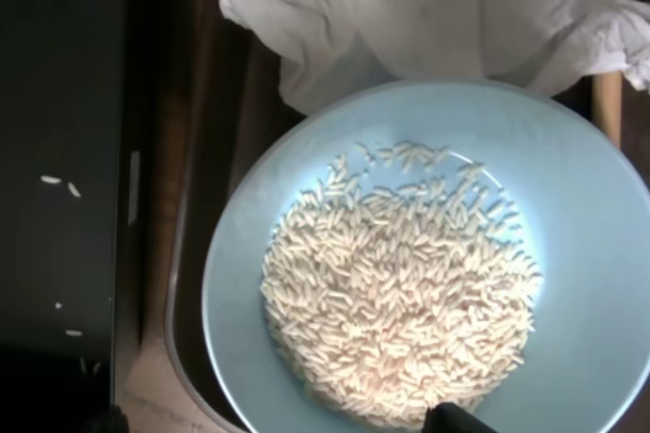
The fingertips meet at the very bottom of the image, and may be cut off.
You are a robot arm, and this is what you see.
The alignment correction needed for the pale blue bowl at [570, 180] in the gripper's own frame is 8.1 cm right and 3.6 cm up.
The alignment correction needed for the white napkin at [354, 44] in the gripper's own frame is 2.4 cm right and 6.9 cm up.
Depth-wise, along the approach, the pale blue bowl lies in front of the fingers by 5.3 cm.
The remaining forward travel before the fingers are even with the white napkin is 7.7 cm.
